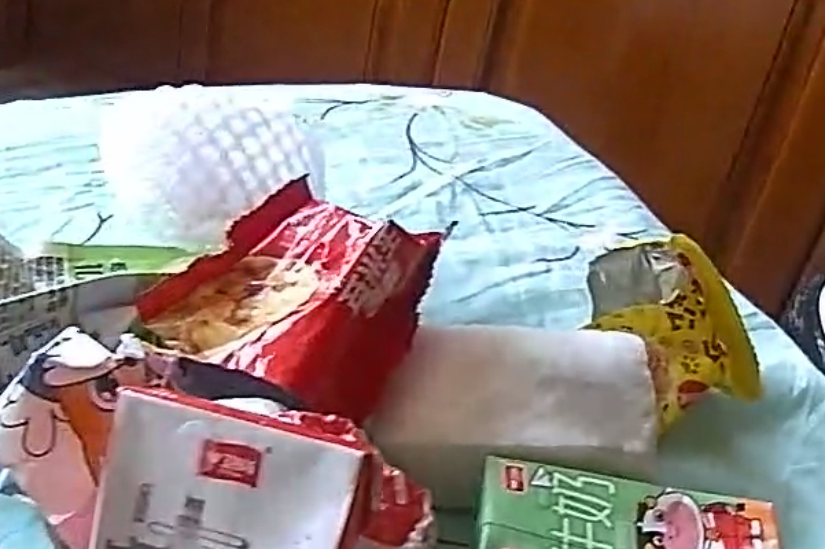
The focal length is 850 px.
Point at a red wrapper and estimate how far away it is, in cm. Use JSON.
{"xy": [308, 301], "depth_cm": 20.6}
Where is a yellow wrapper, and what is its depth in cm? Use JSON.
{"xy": [667, 295], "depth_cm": 25.4}
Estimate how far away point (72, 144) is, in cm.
35.9
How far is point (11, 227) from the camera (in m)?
0.303
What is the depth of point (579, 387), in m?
0.224
